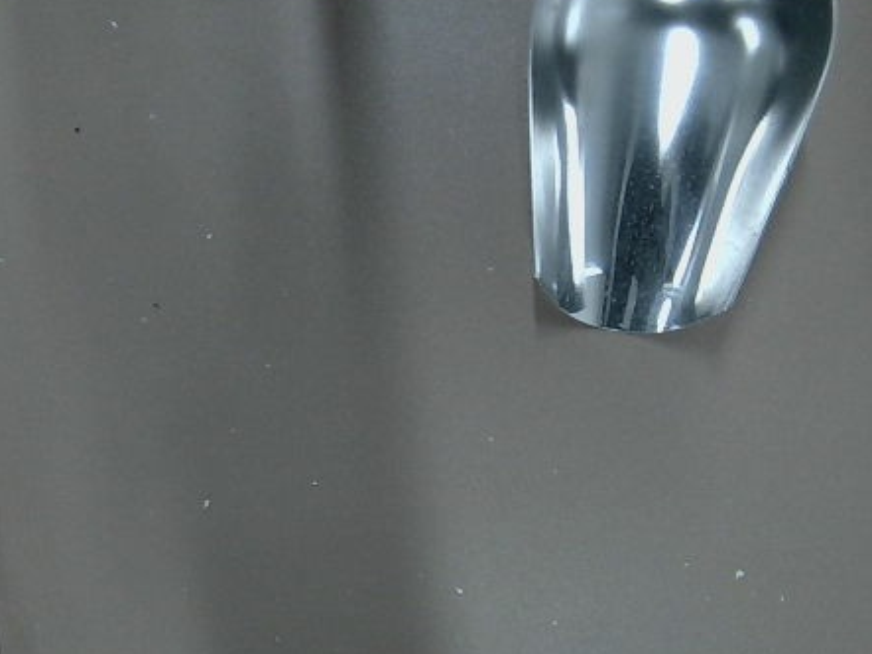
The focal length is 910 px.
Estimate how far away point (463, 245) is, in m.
0.339
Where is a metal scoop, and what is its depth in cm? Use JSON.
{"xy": [684, 20], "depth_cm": 30.4}
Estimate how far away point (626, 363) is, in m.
0.333
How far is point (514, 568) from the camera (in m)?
0.338
